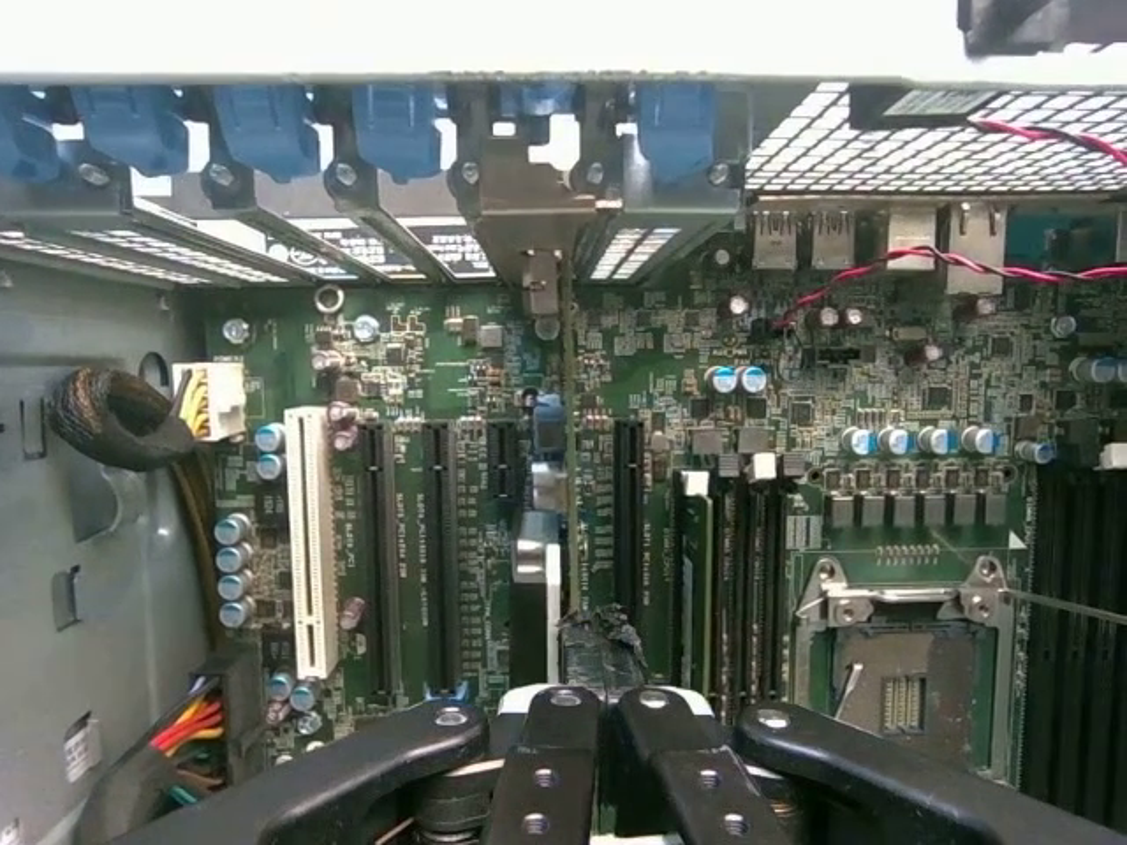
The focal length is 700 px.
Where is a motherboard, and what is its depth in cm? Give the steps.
Pixel: (793, 502)
Endpoints: (217, 485), (1035, 509)
Size in the image = √((1035 - 217)² + (509 - 485)²) = 818 px
True size ≈ 27.4 cm
Depth = focal length · true size / size in the image = 700 · 27.4 / 818 = 23.4 cm
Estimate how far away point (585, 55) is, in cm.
7.3
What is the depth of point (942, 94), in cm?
8.3
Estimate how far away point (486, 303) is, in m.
0.223
